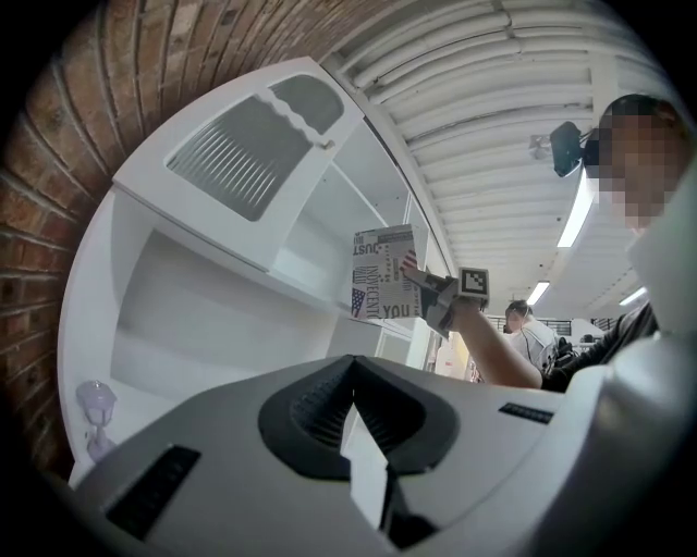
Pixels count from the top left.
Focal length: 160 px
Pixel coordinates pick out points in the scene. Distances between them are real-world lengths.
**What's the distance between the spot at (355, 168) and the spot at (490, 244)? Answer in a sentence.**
Going straight from the spot at (355, 168) to the spot at (490, 244) covers 2.67 m.

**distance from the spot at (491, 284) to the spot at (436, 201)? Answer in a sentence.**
The real-world distance between the spot at (491, 284) and the spot at (436, 201) is approximately 2.91 m.

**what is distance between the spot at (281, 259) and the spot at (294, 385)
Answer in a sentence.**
The straight-line distance between the spot at (281, 259) and the spot at (294, 385) is 0.52 m.

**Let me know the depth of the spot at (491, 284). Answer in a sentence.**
Measured from the camera, the spot at (491, 284) is 3.25 m away.

